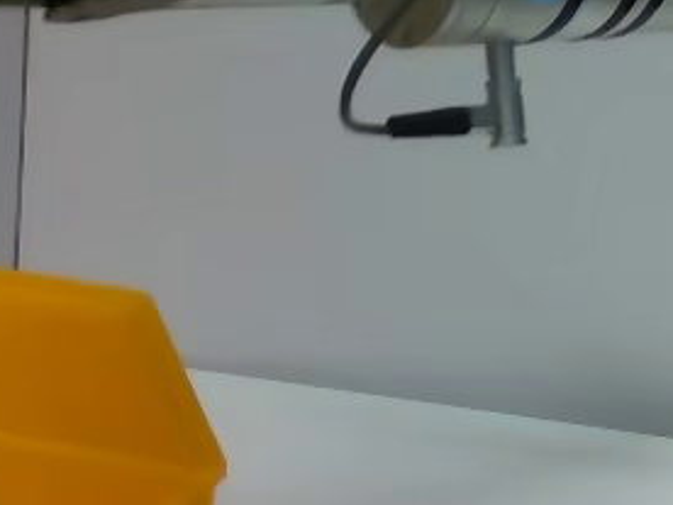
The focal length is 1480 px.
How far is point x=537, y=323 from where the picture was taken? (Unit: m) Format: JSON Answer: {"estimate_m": 0.827}
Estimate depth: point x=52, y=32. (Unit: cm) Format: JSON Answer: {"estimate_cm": 83.4}
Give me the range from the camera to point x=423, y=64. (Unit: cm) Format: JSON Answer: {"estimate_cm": 80.8}
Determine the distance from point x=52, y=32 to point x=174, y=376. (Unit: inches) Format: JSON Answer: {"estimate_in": 14.2}
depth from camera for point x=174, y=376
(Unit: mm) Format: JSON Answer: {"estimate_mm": 532}
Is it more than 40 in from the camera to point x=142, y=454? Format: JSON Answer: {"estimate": false}
